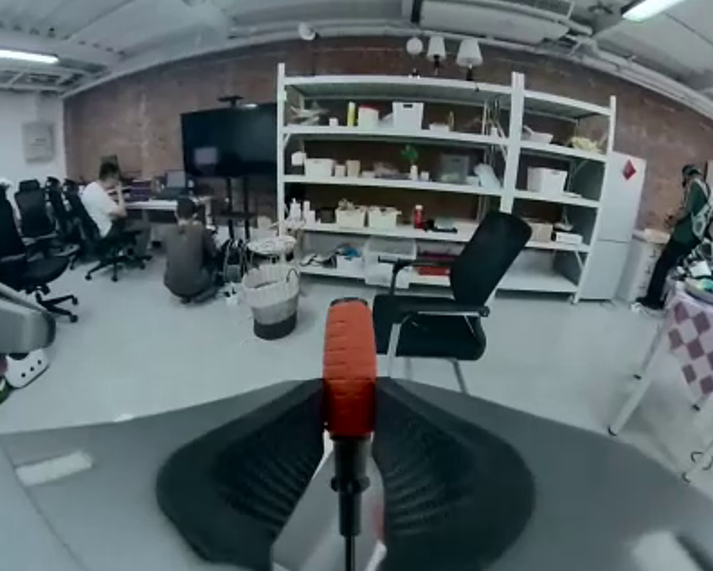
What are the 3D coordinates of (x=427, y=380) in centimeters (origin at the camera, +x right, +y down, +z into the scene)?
(40.9, 56.1, 154.6)

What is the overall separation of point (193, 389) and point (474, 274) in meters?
1.603

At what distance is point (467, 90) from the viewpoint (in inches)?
70.70

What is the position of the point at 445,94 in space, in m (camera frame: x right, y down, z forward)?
(0.800, -1.666, 1.980)

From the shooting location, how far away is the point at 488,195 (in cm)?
252.8

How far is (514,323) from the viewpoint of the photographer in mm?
2064

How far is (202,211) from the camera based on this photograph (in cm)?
283.2

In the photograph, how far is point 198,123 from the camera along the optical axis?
2.251 meters

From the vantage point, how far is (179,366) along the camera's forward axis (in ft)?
5.031

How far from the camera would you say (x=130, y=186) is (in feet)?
9.034

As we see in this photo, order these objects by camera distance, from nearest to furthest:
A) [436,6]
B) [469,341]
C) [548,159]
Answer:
1. [469,341]
2. [436,6]
3. [548,159]

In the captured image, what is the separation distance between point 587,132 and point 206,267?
13.299 feet

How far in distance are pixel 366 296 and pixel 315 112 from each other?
5.606 ft

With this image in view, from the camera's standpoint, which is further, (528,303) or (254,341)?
(528,303)

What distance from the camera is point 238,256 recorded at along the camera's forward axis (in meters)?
2.572

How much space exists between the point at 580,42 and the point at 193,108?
13.959 feet

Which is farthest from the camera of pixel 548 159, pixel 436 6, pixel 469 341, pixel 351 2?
pixel 548 159

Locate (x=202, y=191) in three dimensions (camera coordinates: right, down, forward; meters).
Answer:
(-1.889, -1.097, 2.927)

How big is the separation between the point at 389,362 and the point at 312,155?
232.1 centimetres

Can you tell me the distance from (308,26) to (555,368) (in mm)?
3194

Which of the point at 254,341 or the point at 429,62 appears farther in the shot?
the point at 429,62

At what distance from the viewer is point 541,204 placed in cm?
245.4

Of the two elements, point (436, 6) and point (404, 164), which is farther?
point (404, 164)
